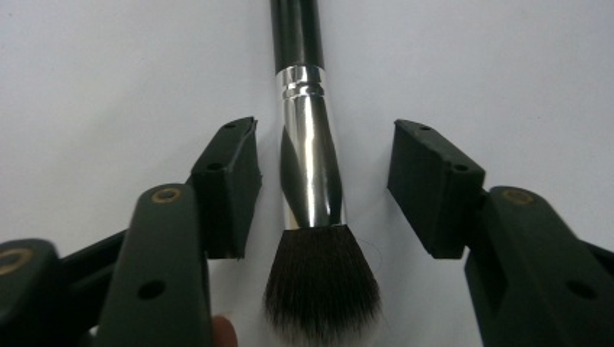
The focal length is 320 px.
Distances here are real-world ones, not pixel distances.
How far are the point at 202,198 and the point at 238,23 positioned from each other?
0.255 feet

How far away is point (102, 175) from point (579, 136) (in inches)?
6.94

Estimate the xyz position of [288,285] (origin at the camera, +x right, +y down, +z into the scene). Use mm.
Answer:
(-5, 30, 85)

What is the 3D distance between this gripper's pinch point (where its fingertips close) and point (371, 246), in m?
0.04

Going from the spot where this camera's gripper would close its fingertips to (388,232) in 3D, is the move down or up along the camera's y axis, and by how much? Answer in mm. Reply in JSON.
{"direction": "down", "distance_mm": 25}

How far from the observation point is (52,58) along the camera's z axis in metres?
0.11

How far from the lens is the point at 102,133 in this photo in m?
0.11

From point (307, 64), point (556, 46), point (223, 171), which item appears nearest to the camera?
point (223, 171)

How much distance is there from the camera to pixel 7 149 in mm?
109

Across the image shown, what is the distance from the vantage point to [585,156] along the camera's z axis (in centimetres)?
11.7

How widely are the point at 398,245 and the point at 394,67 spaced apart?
0.07 m

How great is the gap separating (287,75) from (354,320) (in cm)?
7.5

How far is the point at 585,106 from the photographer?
120 mm

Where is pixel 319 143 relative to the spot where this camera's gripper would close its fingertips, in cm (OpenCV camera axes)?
(-0.1, -0.5, -1.1)

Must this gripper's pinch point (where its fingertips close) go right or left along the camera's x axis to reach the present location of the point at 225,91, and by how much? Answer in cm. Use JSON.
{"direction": "left", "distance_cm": 3.5}

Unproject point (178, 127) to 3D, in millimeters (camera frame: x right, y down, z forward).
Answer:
(-46, -17, 113)

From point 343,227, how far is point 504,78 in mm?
88

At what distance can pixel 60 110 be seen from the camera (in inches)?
4.41

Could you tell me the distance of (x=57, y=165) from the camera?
0.359 feet

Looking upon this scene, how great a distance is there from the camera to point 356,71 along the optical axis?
11.8 centimetres

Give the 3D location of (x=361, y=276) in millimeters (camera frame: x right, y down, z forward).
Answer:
(15, 29, 87)

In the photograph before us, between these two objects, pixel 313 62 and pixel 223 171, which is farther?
pixel 313 62

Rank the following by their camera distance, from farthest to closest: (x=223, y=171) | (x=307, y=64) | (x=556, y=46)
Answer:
(x=556, y=46)
(x=307, y=64)
(x=223, y=171)

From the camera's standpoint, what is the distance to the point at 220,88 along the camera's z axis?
11.5 cm

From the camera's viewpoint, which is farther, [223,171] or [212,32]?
[212,32]

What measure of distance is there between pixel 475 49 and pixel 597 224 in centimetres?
7.9
